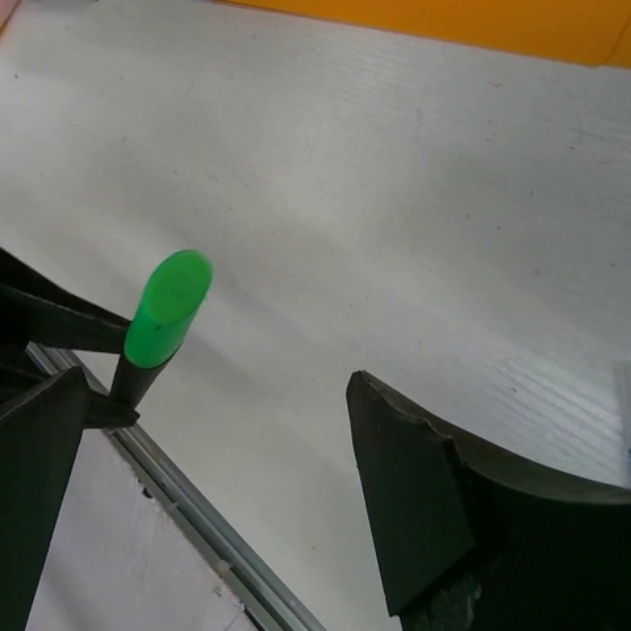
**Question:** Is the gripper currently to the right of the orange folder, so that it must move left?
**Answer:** No

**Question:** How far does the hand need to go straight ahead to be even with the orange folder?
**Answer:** 0.117m

